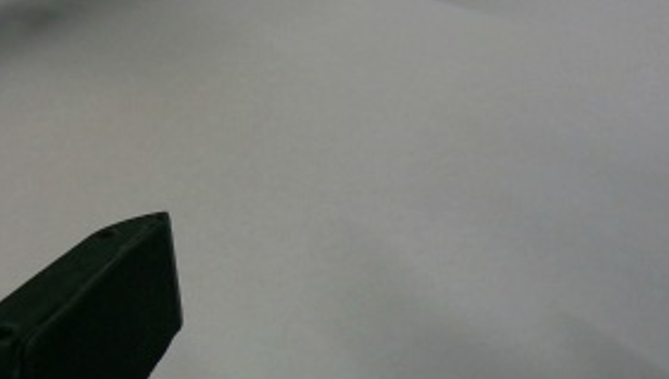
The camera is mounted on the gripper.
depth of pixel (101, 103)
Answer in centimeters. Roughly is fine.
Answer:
25 cm.
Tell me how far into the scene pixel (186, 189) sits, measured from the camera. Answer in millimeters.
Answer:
193 mm.
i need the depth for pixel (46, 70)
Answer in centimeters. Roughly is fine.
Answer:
28 cm.
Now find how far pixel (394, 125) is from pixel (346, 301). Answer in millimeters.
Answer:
71 mm.
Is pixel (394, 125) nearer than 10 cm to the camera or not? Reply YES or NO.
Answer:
NO.
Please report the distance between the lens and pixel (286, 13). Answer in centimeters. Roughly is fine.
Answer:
26 cm.
